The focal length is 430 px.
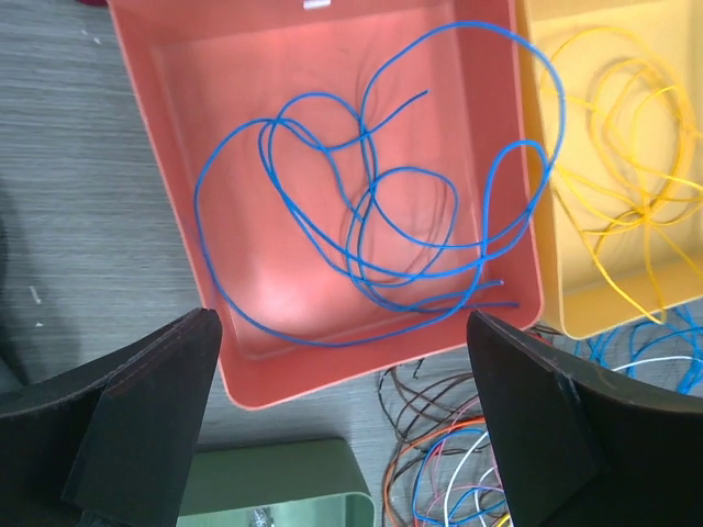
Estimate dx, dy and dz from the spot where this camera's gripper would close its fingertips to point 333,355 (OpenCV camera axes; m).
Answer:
(-0.008, 0.036, 0.111)

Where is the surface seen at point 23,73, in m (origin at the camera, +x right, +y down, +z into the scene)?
(-0.171, -0.100, 0.222)

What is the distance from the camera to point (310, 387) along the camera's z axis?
0.23m

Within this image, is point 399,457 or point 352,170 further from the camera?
point 399,457

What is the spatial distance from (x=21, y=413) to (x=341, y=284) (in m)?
0.22

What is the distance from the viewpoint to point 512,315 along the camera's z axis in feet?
0.86

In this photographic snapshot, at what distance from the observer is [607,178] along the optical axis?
310 millimetres

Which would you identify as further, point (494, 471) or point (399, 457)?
point (494, 471)

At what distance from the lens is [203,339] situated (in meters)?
0.13

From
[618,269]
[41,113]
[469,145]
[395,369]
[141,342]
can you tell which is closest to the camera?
[141,342]

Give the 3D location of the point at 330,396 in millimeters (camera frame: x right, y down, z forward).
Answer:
(-15, 90, 295)

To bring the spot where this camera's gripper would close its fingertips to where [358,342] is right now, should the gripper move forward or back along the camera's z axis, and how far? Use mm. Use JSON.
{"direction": "forward", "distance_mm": 123}

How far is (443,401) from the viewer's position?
315 mm

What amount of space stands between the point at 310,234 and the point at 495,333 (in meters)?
0.17

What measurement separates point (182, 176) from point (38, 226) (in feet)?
0.28

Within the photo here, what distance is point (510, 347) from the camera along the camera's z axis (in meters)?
0.11

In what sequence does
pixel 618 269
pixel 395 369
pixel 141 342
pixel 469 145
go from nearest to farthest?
pixel 141 342, pixel 469 145, pixel 395 369, pixel 618 269

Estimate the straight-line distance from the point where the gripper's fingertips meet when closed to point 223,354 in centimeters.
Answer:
10.4

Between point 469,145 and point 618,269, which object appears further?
point 618,269

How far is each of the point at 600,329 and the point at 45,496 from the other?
27.8 centimetres

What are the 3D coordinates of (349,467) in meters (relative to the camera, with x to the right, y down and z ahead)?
(-0.002, 0.125, 0.267)

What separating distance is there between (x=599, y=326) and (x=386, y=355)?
13.5 cm

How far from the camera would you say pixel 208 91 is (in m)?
0.24

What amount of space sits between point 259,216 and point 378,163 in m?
0.08

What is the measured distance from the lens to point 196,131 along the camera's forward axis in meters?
0.24

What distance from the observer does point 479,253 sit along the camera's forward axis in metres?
0.30

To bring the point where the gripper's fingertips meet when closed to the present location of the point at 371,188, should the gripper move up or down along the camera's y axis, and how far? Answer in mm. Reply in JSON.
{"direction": "up", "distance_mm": 67}
